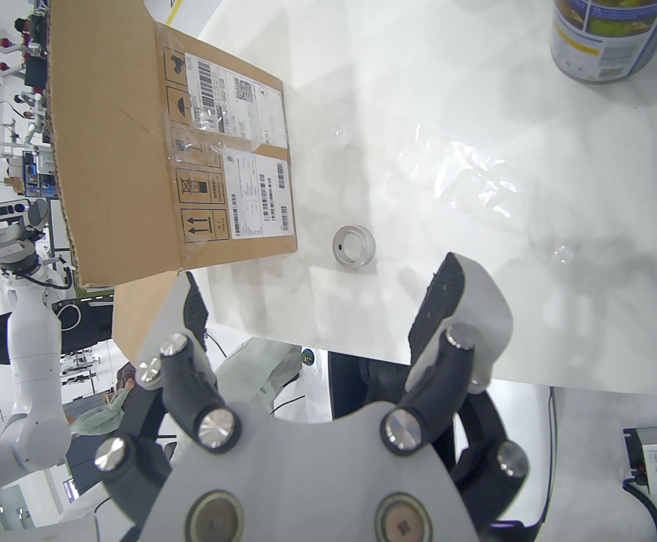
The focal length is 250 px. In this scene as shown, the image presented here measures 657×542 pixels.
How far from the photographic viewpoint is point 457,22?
18.3 cm

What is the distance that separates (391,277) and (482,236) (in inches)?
3.71

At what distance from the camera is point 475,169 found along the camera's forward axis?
19.6 centimetres

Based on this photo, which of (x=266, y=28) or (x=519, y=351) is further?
(x=266, y=28)

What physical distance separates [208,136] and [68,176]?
5.59 inches

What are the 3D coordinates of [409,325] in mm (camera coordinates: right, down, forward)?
(100, 66, 254)

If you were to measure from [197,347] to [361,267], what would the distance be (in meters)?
0.225

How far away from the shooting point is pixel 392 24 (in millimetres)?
218

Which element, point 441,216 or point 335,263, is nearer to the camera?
point 441,216

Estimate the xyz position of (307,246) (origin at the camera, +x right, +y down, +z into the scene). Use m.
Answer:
(-0.011, -0.022, 0.343)

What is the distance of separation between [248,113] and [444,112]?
212 mm

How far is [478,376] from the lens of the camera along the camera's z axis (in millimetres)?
75

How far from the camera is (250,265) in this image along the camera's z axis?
44.4 cm

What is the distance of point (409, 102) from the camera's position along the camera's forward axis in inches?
8.72

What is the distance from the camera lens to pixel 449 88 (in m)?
0.197

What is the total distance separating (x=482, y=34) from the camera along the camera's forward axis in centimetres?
17.4

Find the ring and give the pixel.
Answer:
(354, 248)

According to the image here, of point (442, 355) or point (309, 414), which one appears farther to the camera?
point (309, 414)
